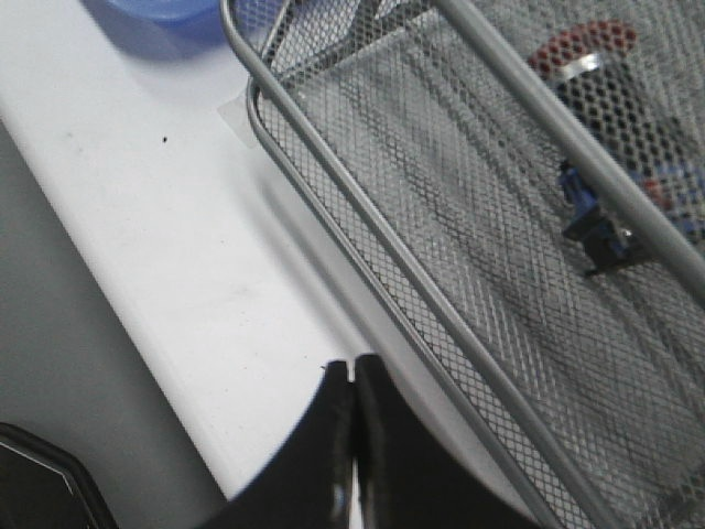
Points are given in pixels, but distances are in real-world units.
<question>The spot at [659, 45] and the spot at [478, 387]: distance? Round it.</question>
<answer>5 in</answer>
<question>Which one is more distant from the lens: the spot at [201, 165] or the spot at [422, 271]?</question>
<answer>the spot at [201, 165]</answer>
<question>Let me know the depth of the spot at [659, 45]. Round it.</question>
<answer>7 in</answer>
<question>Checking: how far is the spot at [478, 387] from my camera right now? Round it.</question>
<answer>9 in</answer>
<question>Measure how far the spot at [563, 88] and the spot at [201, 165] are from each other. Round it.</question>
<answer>7 in</answer>
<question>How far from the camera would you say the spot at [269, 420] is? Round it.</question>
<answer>9 in</answer>
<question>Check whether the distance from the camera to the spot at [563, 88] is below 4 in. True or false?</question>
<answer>false</answer>
